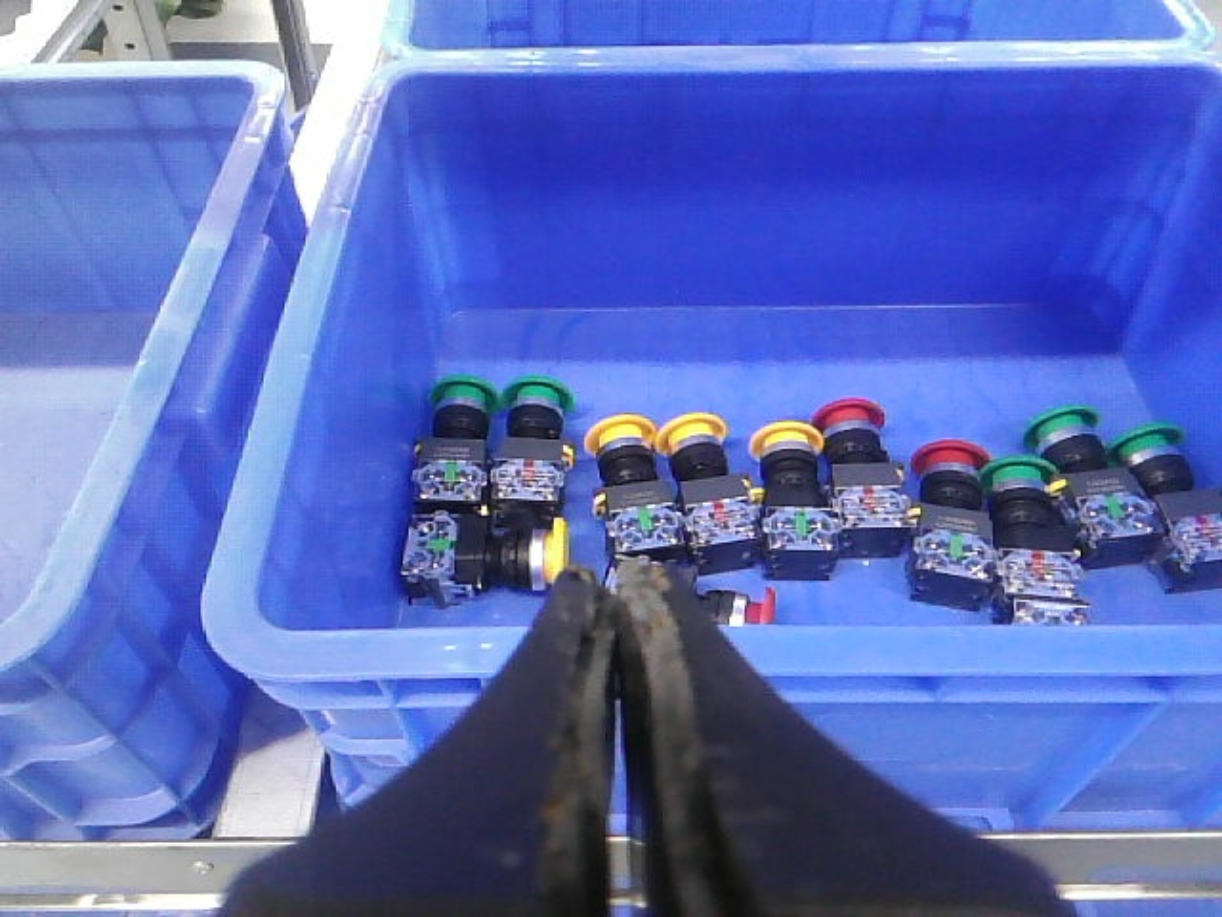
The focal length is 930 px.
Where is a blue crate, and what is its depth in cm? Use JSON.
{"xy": [155, 228], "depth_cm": 52.3}
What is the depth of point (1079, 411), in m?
0.476
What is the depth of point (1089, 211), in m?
0.521
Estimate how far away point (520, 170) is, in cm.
49.8
